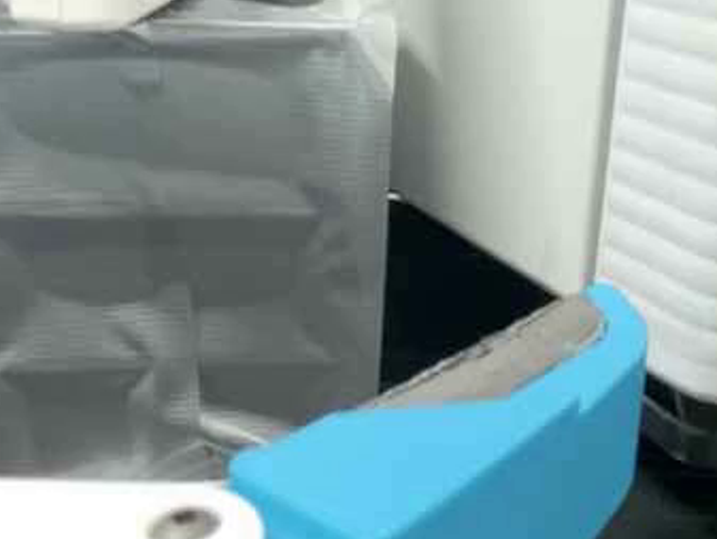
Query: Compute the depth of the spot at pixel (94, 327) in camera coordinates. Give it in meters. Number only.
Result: 0.211
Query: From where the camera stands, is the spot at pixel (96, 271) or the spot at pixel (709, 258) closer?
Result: spot at pixel (709, 258)
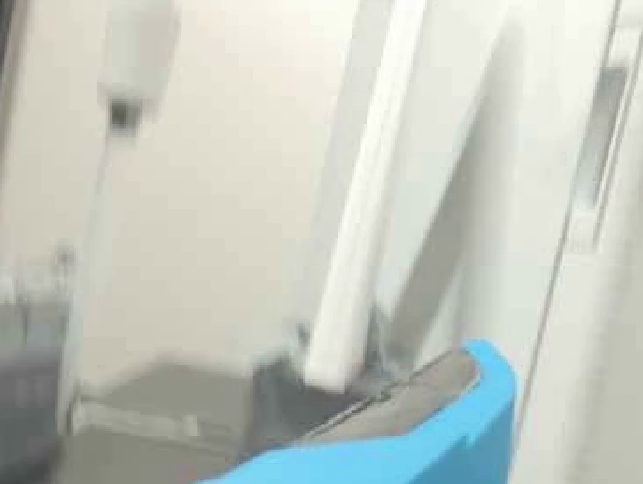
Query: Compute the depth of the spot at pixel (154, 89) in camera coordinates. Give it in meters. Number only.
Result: 0.448
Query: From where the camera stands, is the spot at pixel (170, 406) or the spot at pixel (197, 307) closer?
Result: spot at pixel (170, 406)
